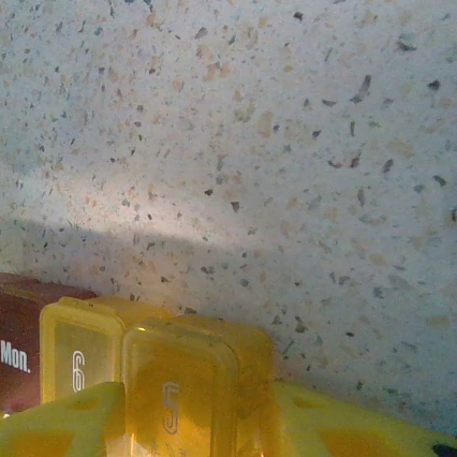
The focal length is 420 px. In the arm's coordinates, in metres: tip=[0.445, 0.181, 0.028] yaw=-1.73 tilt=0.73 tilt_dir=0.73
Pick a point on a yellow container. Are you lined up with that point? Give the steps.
Yellow container: at (196, 370)
Spot straight below the gripper: (193, 402)
Gap right in the picture ≈ 0.005 m
Gap up in the picture ≈ 0.009 m
Picture right, in the arm's axes = (cos(yaw), sin(yaw)) = (cos(-1.73), sin(-1.73)) = (-0.159, -0.987)
Picture up, in the arm's axes = (-sin(yaw), cos(yaw)) = (0.987, -0.159)
Move = gap right * picture right + gap up * picture up = 0.005 * (-0.159, -0.987) + 0.009 * (0.987, -0.159) = (0.008, -0.006) m
Goal = tip + move = (0.445, 0.181) + (0.008, -0.006) = (0.453, 0.175) m
Length of the move = sqrt(0.008^2 + (-0.006)^2) = 0.010 m
Lined up (within 0.02 m)? 0.010 < 0.02, so yes
